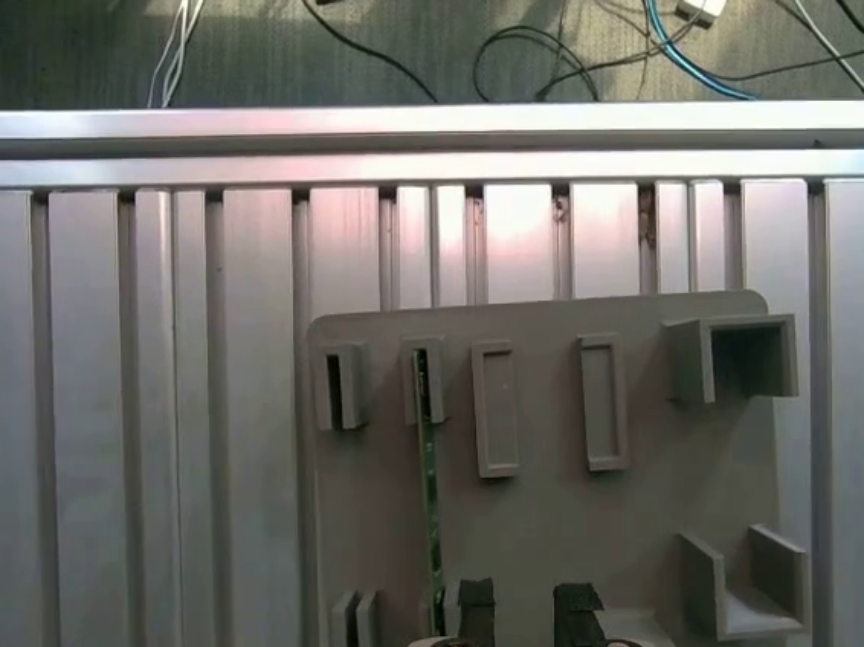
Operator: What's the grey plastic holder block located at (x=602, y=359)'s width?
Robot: 1.8 cm.
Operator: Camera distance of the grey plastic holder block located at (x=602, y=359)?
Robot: 26.1 cm.
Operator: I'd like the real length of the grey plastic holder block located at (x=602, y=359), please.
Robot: 5.7 cm.
